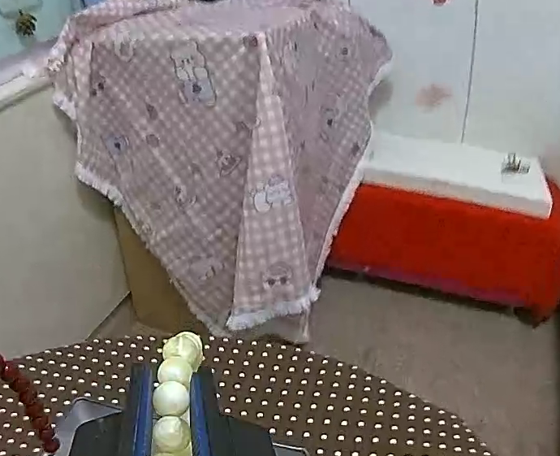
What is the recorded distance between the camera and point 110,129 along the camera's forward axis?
1061 mm

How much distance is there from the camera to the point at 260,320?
1004mm

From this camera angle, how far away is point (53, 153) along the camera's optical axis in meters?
1.004

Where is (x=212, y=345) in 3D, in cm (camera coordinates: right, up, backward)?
(-5.4, -9.6, -39.9)

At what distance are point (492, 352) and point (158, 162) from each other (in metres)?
1.022

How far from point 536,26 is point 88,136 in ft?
4.213

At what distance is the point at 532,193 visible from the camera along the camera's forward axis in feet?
4.146

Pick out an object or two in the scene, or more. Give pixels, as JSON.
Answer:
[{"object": "pale cream bead bracelet", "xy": [171, 443]}, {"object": "shiny silver tray", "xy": [75, 415]}, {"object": "red bracelet", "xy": [7, 419]}]

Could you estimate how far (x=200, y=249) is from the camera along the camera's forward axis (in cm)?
110.6

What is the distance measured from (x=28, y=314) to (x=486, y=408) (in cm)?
113.5

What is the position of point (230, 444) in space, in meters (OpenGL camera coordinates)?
(-0.008, -0.041, -0.089)

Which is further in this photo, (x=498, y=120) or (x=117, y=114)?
(x=498, y=120)

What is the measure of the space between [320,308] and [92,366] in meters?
1.119

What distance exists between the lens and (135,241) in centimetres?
124.5

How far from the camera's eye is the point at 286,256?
0.979m

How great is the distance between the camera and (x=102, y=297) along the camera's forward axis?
127.7cm

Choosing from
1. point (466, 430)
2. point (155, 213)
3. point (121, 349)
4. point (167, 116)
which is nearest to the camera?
point (466, 430)

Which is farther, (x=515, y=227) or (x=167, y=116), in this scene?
(x=515, y=227)
